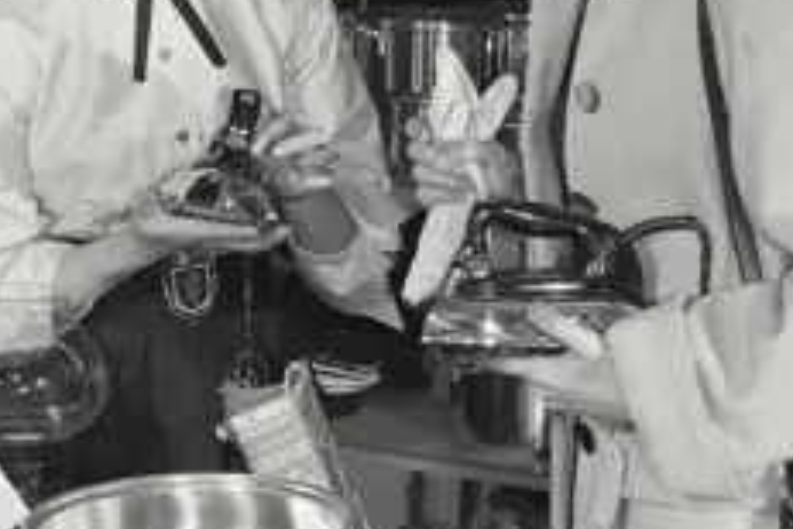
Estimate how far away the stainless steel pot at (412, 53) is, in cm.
486.7
